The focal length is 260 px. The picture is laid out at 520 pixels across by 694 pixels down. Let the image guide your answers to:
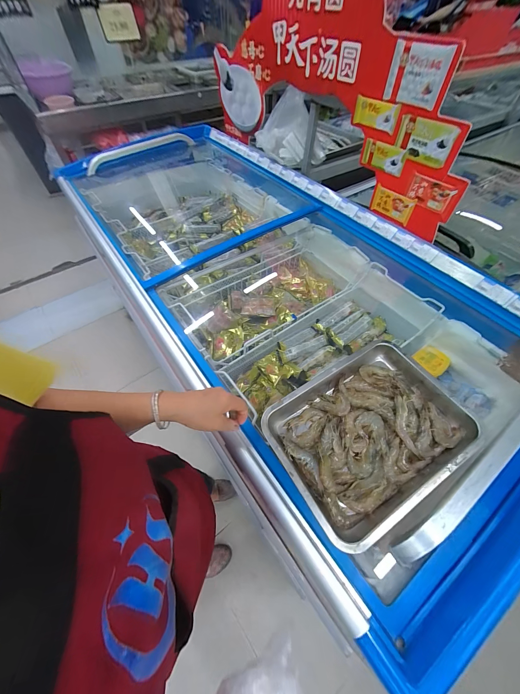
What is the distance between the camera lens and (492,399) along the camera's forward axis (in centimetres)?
78.4

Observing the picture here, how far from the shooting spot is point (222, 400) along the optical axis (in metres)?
0.43

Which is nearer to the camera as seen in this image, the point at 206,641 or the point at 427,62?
the point at 427,62

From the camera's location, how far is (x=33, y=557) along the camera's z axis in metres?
0.16

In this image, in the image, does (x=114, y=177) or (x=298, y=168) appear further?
(x=114, y=177)

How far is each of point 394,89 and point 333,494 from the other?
107.3 centimetres

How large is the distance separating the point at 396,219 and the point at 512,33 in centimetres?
131.2

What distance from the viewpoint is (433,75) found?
0.67 metres

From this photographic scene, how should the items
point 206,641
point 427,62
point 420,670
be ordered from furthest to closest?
point 206,641 > point 427,62 > point 420,670

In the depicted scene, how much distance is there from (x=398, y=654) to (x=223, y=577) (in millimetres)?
1124

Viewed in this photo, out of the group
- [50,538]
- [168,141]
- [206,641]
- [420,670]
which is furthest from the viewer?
[168,141]

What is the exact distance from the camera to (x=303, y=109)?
40.65 inches

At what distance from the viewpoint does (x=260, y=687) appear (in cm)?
28.4

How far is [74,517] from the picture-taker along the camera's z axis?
0.18m

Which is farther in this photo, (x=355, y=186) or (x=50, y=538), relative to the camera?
(x=355, y=186)

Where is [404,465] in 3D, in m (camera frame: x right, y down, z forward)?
(0.274, 0.224, 0.496)

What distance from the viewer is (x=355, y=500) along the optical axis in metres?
0.47

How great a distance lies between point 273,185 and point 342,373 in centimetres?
113.7

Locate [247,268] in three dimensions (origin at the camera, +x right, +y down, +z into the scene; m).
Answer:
(-0.053, -0.338, 1.118)

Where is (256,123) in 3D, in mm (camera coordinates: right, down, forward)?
(-15, -1115, 1299)

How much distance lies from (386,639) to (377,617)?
23mm

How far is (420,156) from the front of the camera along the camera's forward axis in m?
0.77

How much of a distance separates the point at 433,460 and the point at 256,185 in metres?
1.47
